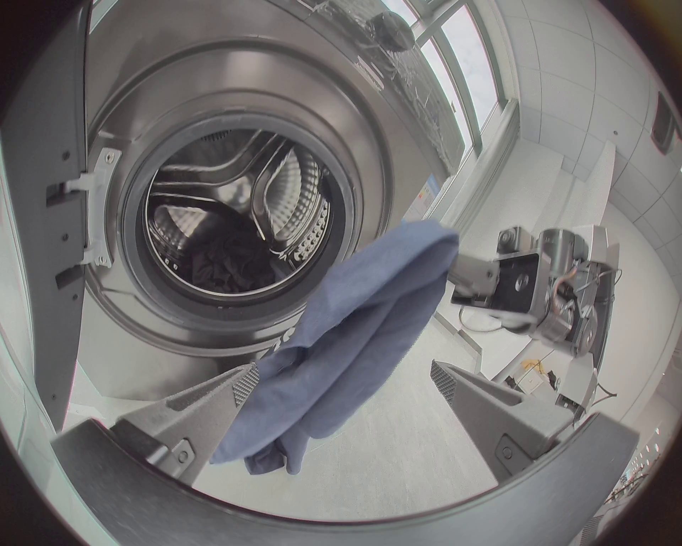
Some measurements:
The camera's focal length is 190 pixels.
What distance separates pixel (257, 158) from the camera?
Around 36.9cm.
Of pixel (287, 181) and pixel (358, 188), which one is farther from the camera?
Pixel (287, 181).
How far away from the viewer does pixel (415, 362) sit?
Around 110.6cm.
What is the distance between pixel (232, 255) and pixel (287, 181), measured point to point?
Around 24.3cm.
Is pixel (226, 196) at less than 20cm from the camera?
No.
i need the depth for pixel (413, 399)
Around 79.0cm.
